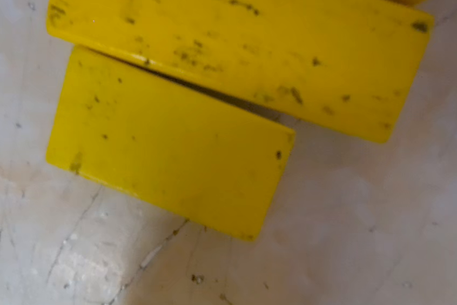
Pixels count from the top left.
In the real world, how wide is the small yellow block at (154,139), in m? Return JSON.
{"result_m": 0.030}
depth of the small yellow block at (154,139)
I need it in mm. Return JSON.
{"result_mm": 95}
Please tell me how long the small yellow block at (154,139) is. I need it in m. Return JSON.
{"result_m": 0.060}
